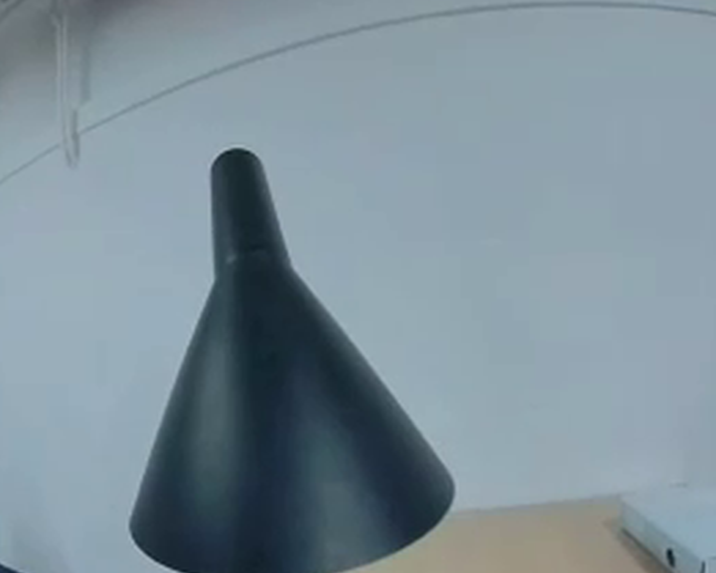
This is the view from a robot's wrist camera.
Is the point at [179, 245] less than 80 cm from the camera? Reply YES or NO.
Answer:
NO.
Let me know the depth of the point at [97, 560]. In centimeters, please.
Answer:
98.8 cm.
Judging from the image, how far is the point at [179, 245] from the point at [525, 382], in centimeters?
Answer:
101.2 cm.
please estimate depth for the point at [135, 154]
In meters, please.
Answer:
1.283 m.
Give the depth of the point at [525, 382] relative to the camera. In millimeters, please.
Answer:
959 mm.
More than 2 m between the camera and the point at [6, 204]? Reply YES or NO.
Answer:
NO.
